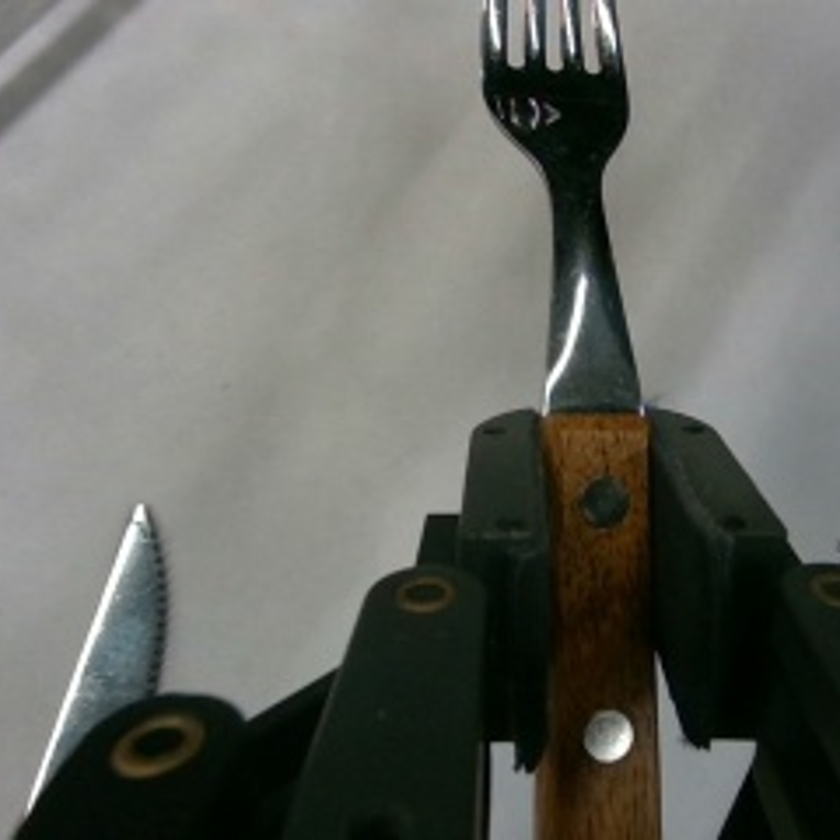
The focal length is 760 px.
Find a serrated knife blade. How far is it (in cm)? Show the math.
Pixel: (113, 677)
Edges: (81, 651), (157, 678)
Size in the image = √((157 − 81)² + (678 − 651)²) = 81 px
True size ≈ 1.5 cm
Depth = focal length × true size / size in the image = 760 × 1.5 / 81 = 14.1 cm
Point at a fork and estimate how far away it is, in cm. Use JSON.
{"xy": [558, 106], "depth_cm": 10.3}
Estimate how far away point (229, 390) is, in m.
0.165
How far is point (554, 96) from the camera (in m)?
0.103
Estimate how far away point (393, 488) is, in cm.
16.7
